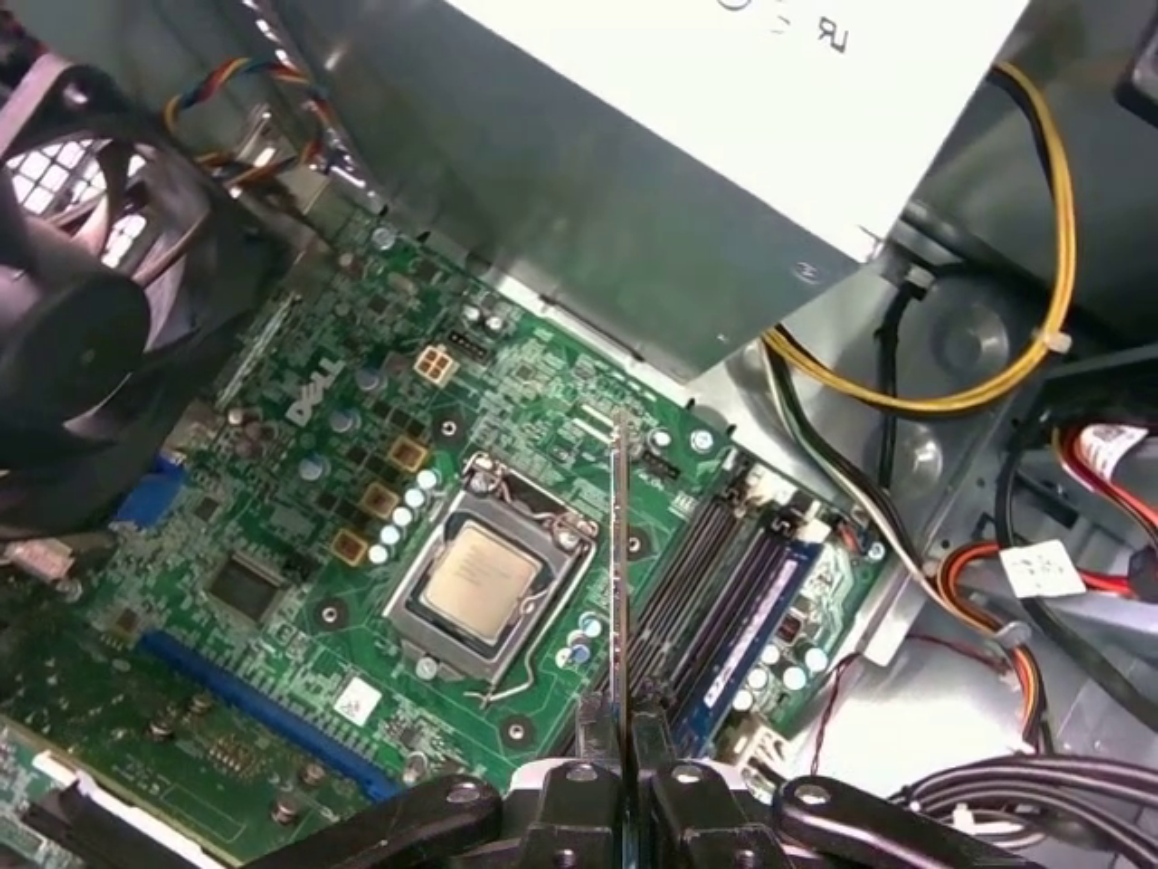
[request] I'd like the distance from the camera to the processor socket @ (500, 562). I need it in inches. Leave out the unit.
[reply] 9.5
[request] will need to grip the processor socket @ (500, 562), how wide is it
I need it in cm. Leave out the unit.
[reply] 4.8
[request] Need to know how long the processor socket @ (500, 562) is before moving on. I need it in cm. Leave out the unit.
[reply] 6.7
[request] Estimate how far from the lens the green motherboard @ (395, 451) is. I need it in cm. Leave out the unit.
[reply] 24.1
